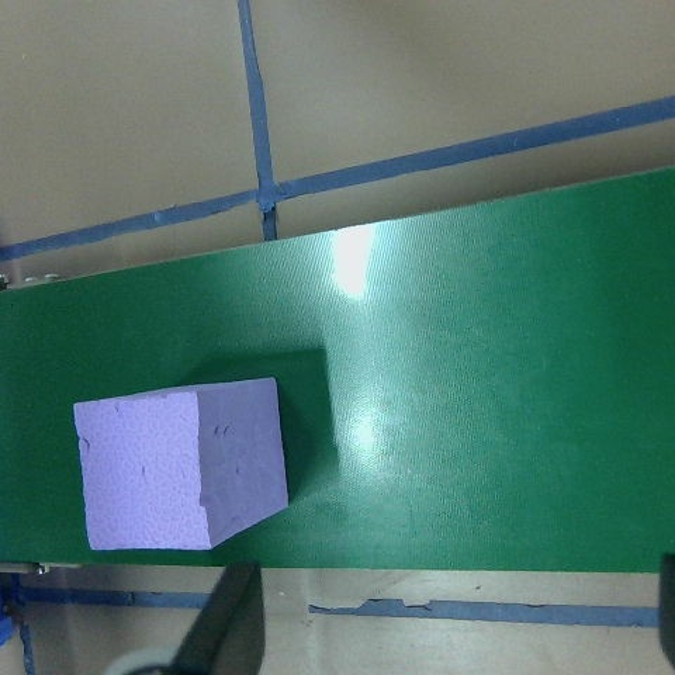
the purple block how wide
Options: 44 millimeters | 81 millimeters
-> 81 millimeters
